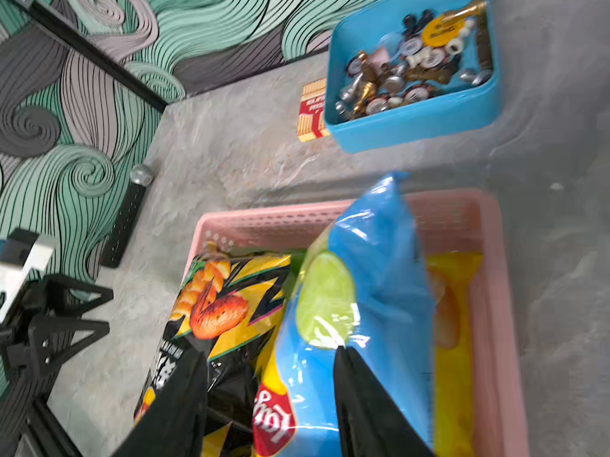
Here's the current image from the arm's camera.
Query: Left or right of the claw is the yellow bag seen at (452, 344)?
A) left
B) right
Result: B
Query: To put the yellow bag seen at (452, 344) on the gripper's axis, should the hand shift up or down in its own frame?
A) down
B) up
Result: A
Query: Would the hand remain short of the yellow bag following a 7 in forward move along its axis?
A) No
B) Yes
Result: A
